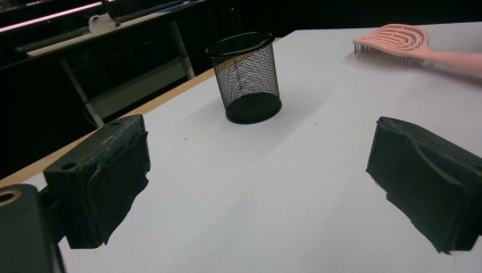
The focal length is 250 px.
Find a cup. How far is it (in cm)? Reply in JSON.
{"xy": [247, 76], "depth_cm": 30.0}
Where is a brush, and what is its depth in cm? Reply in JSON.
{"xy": [399, 42], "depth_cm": 38.6}
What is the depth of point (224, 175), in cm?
26.1
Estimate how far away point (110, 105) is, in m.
1.671
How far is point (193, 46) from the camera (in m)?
2.267
